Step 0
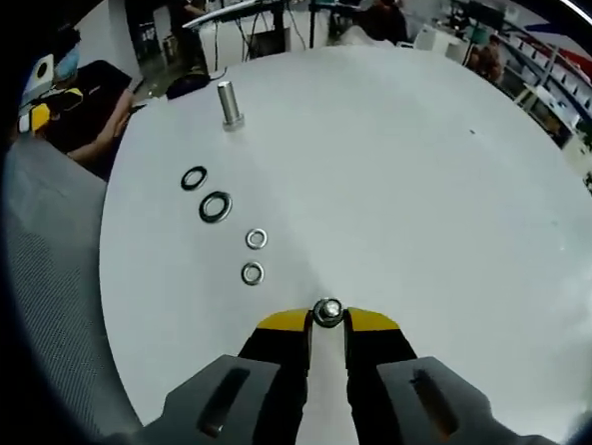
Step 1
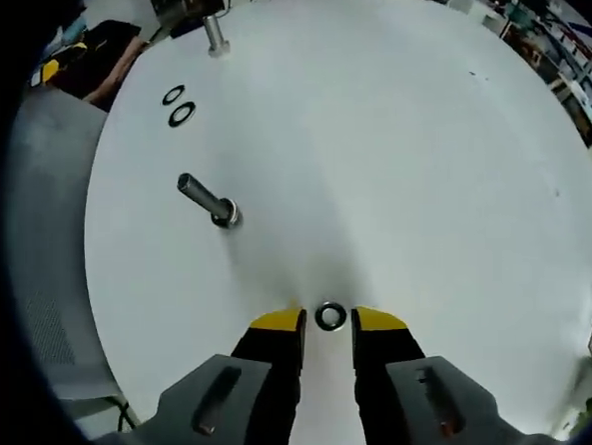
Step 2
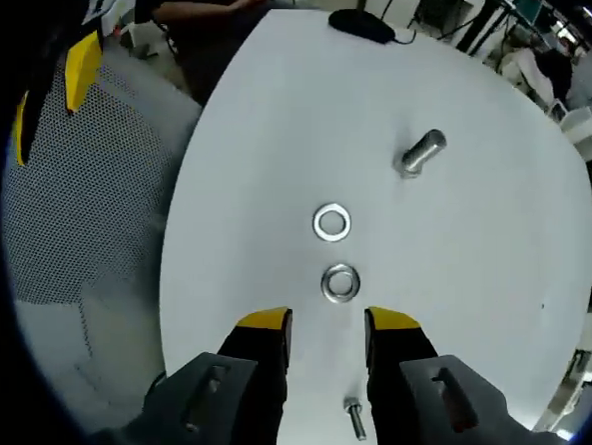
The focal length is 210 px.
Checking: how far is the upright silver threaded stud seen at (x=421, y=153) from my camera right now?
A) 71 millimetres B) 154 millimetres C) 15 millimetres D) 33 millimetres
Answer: B) 154 millimetres
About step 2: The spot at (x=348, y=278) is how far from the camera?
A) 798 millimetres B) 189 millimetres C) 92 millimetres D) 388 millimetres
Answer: B) 189 millimetres
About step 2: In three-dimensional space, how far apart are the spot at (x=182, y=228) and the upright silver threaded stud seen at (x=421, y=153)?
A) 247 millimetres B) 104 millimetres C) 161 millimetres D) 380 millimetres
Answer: A) 247 millimetres
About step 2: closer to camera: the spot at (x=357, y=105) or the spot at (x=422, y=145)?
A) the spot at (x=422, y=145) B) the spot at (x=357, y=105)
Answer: A) the spot at (x=422, y=145)
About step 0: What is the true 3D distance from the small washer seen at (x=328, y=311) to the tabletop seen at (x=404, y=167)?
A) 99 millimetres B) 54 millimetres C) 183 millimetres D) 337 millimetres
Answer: C) 183 millimetres
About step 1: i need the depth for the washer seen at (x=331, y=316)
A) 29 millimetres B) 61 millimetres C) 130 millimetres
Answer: C) 130 millimetres
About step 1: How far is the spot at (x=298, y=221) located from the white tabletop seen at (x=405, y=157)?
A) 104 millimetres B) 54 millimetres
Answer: A) 104 millimetres
